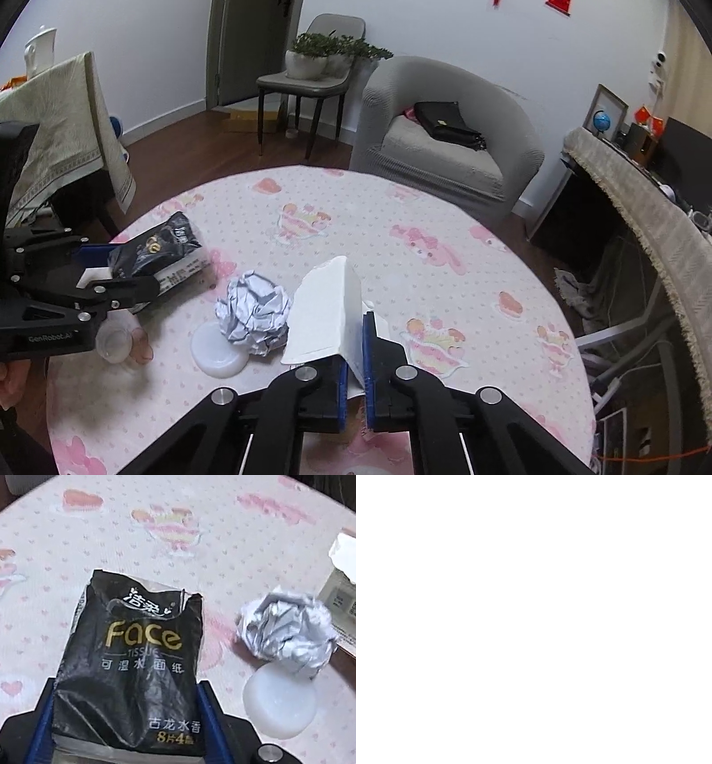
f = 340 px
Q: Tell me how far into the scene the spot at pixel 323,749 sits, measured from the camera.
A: around 15.4 cm
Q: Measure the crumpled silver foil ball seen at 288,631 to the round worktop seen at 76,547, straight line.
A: around 13.3 cm
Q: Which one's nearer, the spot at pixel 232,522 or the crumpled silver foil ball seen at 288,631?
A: the crumpled silver foil ball seen at 288,631
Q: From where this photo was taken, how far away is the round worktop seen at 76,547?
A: around 19.7 cm
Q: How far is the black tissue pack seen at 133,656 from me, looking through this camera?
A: around 11.5 cm
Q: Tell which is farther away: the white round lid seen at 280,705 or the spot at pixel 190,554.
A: the spot at pixel 190,554
